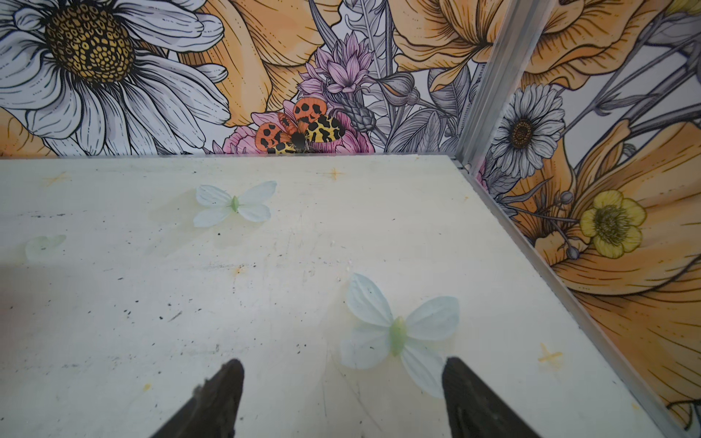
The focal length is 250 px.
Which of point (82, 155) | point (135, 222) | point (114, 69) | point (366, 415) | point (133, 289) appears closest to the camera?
point (366, 415)

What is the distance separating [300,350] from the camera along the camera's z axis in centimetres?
19.0

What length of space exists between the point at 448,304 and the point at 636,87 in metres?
0.264

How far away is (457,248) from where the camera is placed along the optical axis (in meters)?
0.279

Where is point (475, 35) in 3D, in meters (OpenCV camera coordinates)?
(0.186, -0.254, 0.379)

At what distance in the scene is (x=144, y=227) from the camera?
0.269 metres

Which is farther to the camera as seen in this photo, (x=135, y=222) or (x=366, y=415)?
(x=135, y=222)

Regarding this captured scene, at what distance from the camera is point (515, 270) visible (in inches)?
10.41

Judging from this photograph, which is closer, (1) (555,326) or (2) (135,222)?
(1) (555,326)

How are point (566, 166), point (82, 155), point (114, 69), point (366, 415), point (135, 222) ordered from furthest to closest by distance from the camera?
1. point (82, 155)
2. point (114, 69)
3. point (566, 166)
4. point (135, 222)
5. point (366, 415)

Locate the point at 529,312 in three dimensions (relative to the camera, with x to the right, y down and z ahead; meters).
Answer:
(0.167, 0.082, 0.230)

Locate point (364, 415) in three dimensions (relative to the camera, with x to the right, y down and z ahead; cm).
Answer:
(0.9, 12.5, 16.3)

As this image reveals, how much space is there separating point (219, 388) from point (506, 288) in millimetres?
262

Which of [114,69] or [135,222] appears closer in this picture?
[135,222]

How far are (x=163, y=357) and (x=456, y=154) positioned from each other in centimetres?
49.6

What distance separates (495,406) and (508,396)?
0.504 feet

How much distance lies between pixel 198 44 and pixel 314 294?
0.353 metres

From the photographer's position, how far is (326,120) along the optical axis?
423 mm

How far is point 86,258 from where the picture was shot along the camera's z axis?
9.25 inches

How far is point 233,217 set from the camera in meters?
0.290

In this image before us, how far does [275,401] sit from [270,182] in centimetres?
25.1

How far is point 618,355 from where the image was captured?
0.689ft

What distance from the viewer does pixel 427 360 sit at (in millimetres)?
192
